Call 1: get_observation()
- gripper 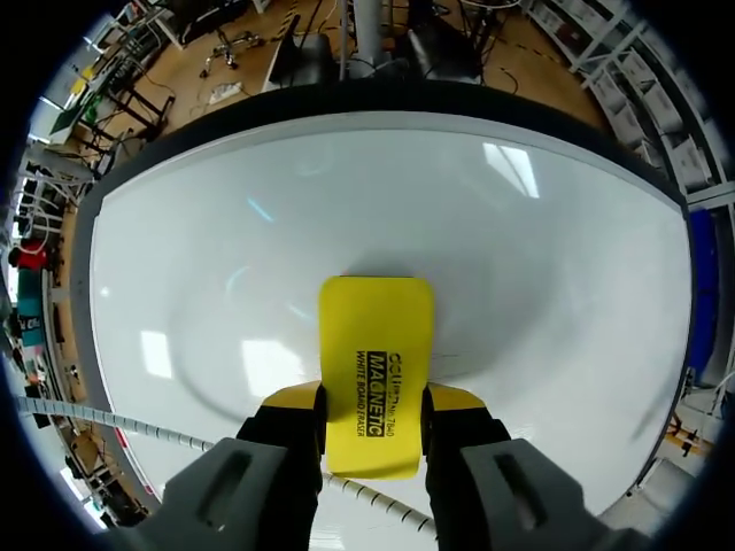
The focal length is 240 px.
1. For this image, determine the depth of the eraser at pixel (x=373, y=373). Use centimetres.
9 cm
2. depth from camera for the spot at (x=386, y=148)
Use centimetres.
13 cm
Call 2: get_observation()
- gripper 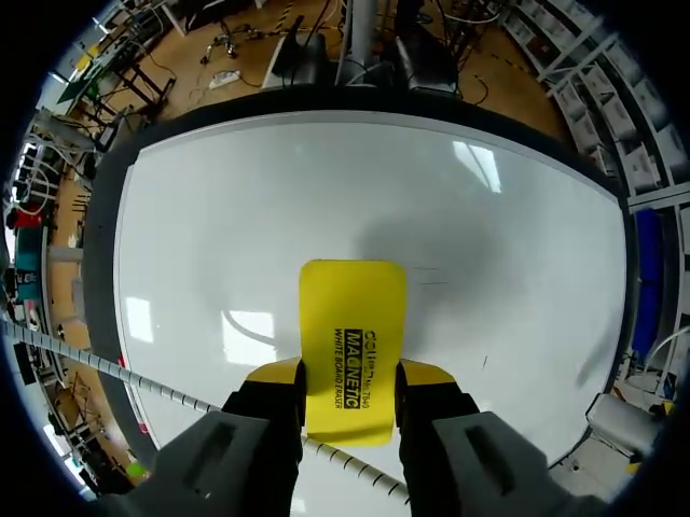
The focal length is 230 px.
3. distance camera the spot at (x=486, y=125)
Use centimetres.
19 cm
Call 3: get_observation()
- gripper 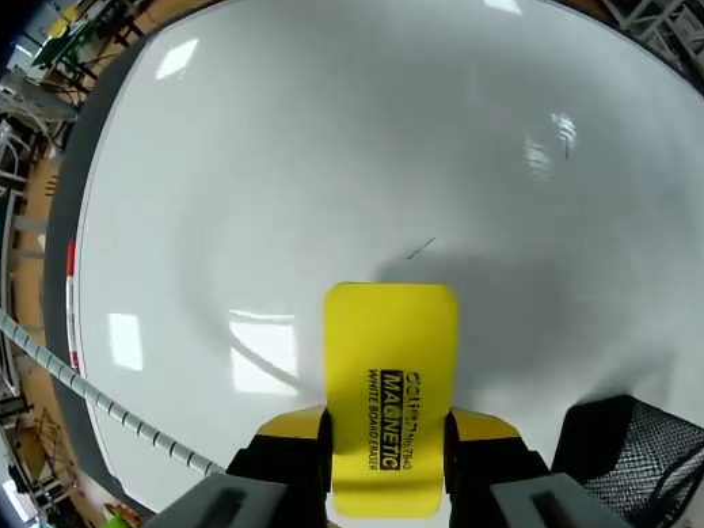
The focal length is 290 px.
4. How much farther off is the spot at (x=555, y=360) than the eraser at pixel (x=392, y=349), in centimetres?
5 cm
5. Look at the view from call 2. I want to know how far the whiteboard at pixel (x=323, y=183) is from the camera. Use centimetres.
18 cm
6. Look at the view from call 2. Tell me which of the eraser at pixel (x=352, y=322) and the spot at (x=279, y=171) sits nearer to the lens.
the eraser at pixel (x=352, y=322)
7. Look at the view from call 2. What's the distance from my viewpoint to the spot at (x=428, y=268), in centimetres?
18 cm
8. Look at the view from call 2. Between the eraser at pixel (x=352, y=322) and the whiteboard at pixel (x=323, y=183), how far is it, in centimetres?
13 cm
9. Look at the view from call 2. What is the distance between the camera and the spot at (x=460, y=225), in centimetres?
19 cm
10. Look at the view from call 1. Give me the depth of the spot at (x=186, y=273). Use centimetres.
13 cm
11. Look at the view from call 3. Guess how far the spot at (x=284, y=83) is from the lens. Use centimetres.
18 cm
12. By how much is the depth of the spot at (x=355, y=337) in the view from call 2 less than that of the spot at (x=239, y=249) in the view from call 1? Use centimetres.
4 cm
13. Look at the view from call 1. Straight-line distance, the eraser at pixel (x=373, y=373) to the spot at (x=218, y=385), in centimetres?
12 cm
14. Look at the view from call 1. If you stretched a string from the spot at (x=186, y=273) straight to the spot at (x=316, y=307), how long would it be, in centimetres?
10 cm
